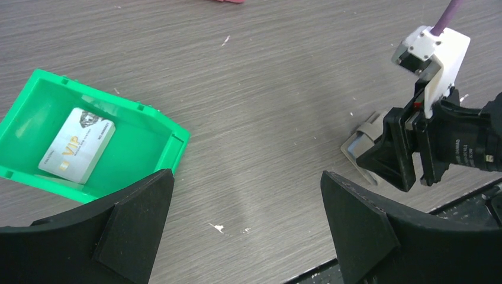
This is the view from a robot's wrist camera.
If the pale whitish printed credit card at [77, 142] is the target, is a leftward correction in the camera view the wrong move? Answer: No.
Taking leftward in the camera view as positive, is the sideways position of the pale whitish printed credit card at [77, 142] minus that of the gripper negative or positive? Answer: Positive.
